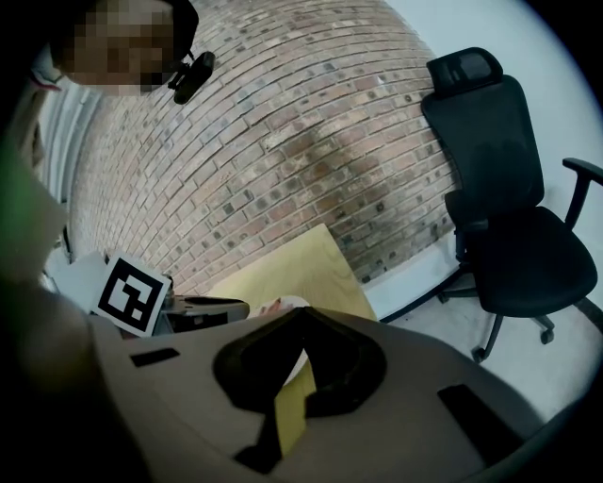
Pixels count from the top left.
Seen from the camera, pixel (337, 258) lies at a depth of 27.1 centimeters.
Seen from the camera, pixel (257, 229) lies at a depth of 55.9 centimeters.
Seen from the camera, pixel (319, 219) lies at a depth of 54.7 centimeters.
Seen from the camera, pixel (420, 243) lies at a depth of 59.1 centimeters.
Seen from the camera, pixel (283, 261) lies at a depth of 41.9 centimeters.
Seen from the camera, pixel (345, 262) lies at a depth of 24.8 centimeters.
